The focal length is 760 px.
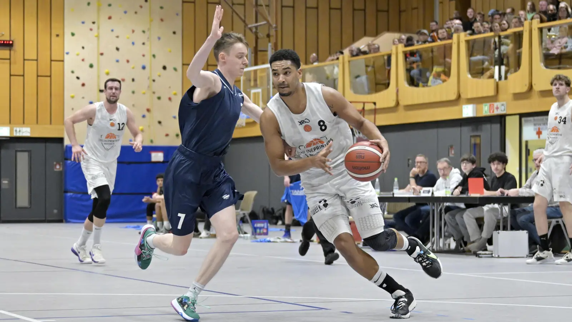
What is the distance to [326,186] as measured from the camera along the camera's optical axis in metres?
5.25

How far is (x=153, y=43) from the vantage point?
2377 centimetres

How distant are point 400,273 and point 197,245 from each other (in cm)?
560

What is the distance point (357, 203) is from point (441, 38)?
12771 millimetres

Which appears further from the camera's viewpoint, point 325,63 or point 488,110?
point 325,63

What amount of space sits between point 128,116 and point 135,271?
202cm

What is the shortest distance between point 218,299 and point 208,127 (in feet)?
4.80

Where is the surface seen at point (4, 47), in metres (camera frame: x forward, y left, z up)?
(22.31, 8.30, 3.34)

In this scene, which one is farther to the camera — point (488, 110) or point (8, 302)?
point (488, 110)

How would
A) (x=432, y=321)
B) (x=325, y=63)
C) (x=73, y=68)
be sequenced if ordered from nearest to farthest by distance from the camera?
1. (x=432, y=321)
2. (x=325, y=63)
3. (x=73, y=68)

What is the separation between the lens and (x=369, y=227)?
5180 millimetres

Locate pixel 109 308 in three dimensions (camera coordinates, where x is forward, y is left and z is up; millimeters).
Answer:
(5344, 1246, -1037)

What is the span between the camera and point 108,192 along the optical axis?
8844mm

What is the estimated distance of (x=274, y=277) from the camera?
762 centimetres

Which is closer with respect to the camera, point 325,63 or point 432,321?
point 432,321

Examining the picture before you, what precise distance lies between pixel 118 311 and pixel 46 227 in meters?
15.6

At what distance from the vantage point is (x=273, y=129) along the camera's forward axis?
511 cm

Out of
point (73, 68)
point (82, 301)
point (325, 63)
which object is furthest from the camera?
point (73, 68)

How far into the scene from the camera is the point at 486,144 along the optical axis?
1648 cm

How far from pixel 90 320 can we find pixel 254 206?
18596 mm

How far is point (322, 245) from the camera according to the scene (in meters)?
9.20

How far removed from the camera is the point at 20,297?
589cm

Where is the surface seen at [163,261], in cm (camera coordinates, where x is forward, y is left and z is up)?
(948, 153, -126)
